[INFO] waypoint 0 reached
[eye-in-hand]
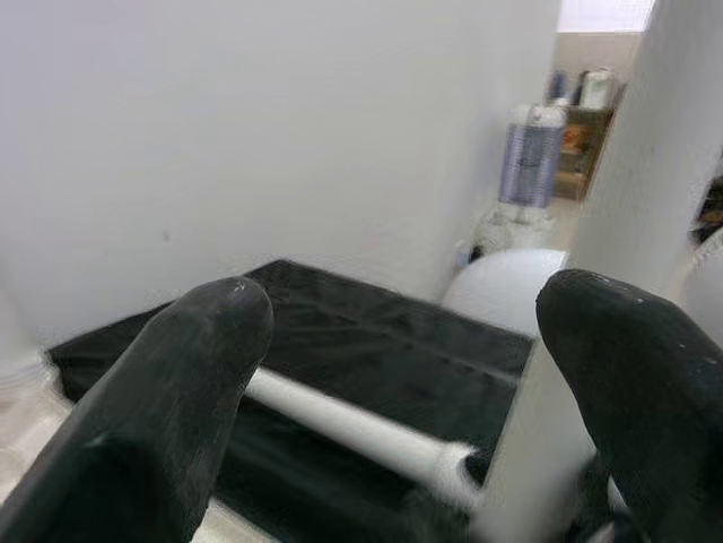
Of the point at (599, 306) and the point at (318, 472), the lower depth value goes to the point at (599, 306).
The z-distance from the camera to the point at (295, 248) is 84.0 centimeters.
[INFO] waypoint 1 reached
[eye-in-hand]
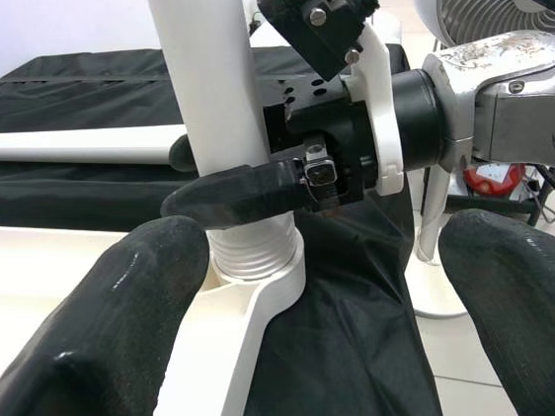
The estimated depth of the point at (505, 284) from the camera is 7.4 centimeters.
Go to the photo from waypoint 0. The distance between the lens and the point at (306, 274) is 82.1 centimeters.
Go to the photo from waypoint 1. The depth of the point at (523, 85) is 16.5 centimeters.
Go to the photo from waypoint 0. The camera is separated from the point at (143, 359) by 6.4 centimeters.
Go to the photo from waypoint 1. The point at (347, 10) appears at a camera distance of 14.3 centimeters.
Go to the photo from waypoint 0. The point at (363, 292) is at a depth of 77.1 centimeters.
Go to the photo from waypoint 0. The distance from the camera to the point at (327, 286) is 78.5 centimeters.
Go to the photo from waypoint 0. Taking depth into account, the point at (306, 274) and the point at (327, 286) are 5.9 centimeters apart.
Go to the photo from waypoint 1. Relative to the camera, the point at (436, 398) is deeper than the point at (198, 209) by 3.4 centimeters.
